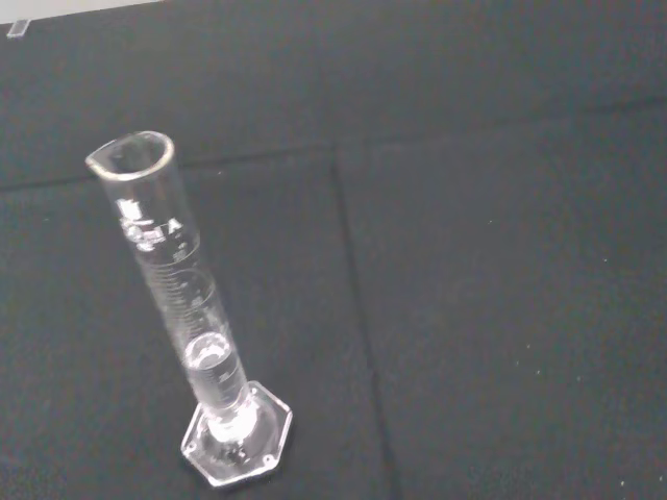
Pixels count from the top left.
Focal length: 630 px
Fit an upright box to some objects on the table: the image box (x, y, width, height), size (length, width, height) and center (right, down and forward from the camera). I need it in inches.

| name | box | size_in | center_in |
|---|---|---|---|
| clear glass graduated cylinder | [87, 132, 166, 302] | [1.1, 1.0, 7.8] | [-2.5, 1.5, 11.7] |

